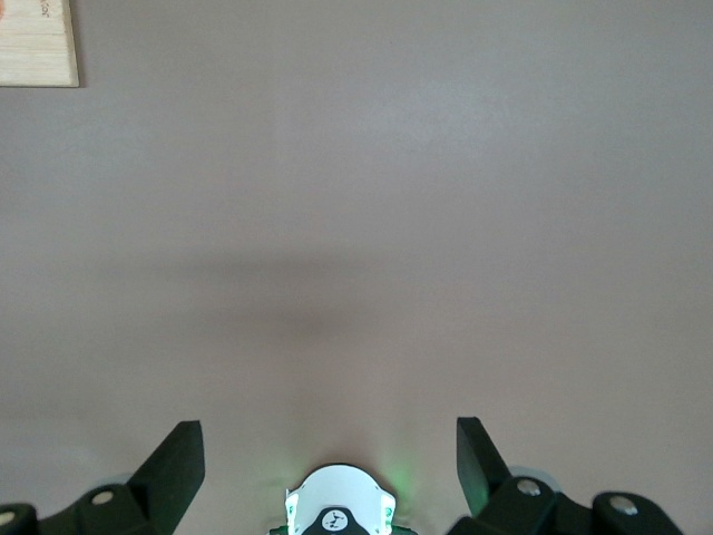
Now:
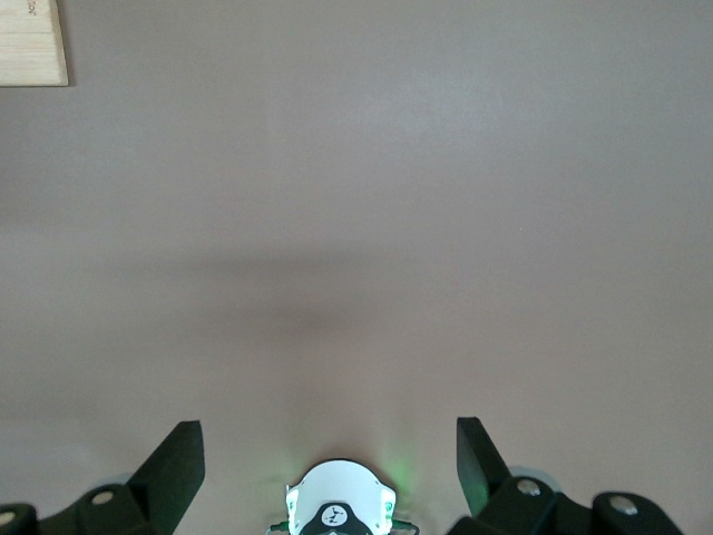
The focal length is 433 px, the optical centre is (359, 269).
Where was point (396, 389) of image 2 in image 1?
[397, 394]
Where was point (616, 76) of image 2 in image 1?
[621, 88]
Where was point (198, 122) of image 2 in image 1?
[207, 125]
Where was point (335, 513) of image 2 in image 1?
[336, 517]
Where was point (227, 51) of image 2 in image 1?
[238, 56]
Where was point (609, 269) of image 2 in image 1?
[612, 278]
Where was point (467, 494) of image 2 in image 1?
on the gripper
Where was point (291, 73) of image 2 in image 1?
[300, 78]
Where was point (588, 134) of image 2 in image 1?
[593, 145]
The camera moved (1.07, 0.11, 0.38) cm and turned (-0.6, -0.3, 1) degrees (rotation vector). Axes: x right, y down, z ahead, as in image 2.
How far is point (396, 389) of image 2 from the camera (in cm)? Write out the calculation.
In image 1: (397, 394)
Lens distortion: small
Corrected for the turn = (397, 394) rotated by (0.6, 0.3, -1) degrees = (401, 388)
Shift in x = 401 - 396 = 5 px, too small to triangulate
Depth: about 70.1 cm
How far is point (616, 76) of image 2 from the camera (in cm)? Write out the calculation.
In image 1: (621, 88)
Lens distortion: small
Corrected for the turn = (621, 88) rotated by (0.6, 0.3, -1) degrees = (622, 77)
Shift in x = 622 - 616 = 6 px, too small to triangulate
Depth: about 58.4 cm
